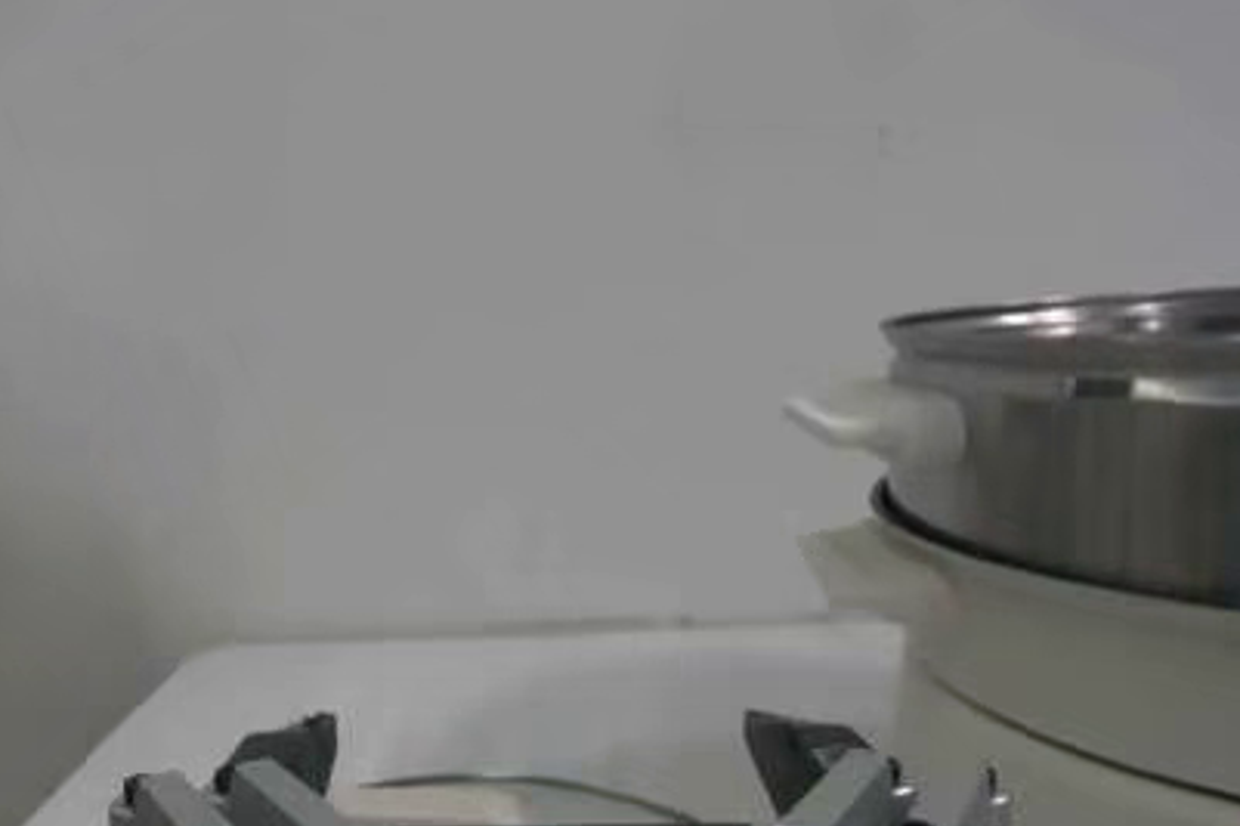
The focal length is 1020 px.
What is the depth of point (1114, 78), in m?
0.622
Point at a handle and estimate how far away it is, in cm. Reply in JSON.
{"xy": [898, 422], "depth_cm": 33.6}
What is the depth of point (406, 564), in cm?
73.2
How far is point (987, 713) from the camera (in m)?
0.337
